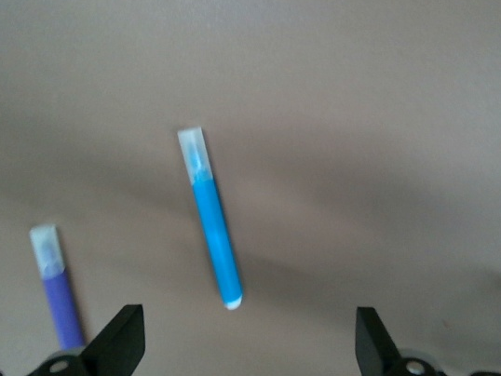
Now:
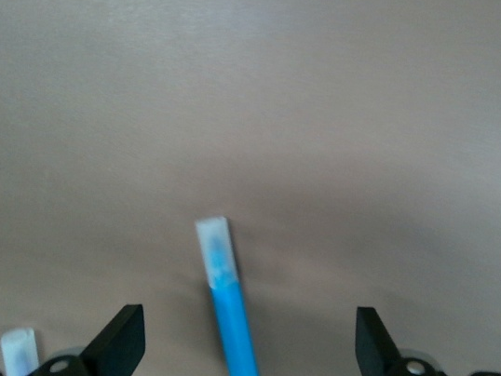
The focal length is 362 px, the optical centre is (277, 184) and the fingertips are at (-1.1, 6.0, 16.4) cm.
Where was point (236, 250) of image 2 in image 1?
[210, 154]
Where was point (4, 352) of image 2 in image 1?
[33, 241]
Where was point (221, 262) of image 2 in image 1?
[199, 162]
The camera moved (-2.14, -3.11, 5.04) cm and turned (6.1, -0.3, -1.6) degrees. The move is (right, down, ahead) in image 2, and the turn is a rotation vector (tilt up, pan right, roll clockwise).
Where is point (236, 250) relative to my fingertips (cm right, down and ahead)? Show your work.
In image 1: (210, 154)
Lens distortion: small
Without the rotation = (210, 154) rotated by (-6.1, 0.3, 1.6) degrees = (213, 191)
Shift in y = 191 - 250 = -59 px
Pixels from centre = 191 - 184 = 7 px
Depth = (focal length × move down - pixels from centre × move ahead) / shift = (362 × (-3.11) - 7 × 5.04) / (-59) = (-1125.82 - 35.28) / (-59) = -1161.1 / (-59) = 19.7 cm
Right of the camera = (x - centre x) × depth / focal length = (236 - 277) × 19.7 / 362 = -2.2 cm
Down from the camera = (y - centre y) × depth / focal length = (250 - 184) × 19.7 / 362 = 3.6 cm
From the fingertips = (right, down, depth) - fingertips = (-2.2, 3.6, 19.7) - (-1.1, 6.0, 16.4) = (-1.1, -2.4, 3.3) cm
Between the fingers? no
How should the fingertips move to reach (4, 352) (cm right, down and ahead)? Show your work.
In image 1: (33, 241)
Lens distortion: small
Without the rotation = (33, 241) rotated by (-6.1, 0.3, 1.6) degrees = (28, 274)
Shift in y = 274 - 352 = -78 px
Pixels from centre = 274 - 184 = 90 px
Depth = (focal length × move down - pixels from centre × move ahead) / shift = (362 × (-3.11) - 90 × 5.04) / (-78) = (-1125.82 - 453.6) / (-78) = -1579.42 / (-78) = 20.2 cm
Right of the camera ≈ -15.4 cm
Down from the camera ≈ 9.5 cm
From the fingertips = (right, down, depth) - fingertips = (-15.4, 9.5, 20.2) - (-1.1, 6.0, 16.4) = (-14.3, 3.5, 3.8) cm
Between the fingers? no
